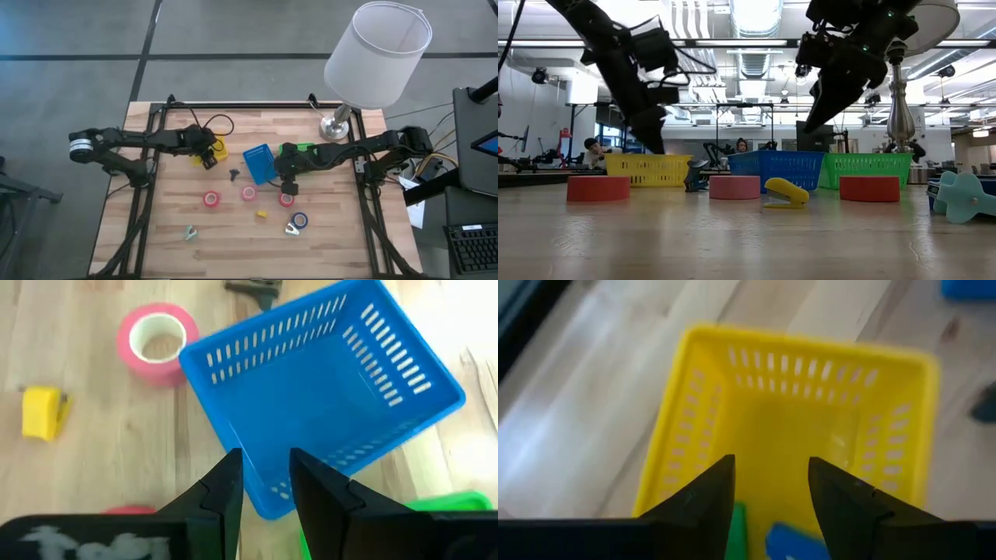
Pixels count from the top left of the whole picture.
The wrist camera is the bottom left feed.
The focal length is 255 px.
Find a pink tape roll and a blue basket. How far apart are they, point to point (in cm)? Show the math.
Pink tape roll: at (156, 340), depth ≈ 21.7 cm
Blue basket: at (326, 388), depth ≈ 21.7 cm
Gap in the image plane ≈ 15.3 cm
Depth gap = 21.7 − 21.7 = 0.0 cm
Total distance = √(gap in the image plane² + depth gap²) = √(15.3² + 0.0²) = 15.3 cm
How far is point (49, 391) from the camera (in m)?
0.178
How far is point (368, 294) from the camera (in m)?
0.187
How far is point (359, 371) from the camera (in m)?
0.222
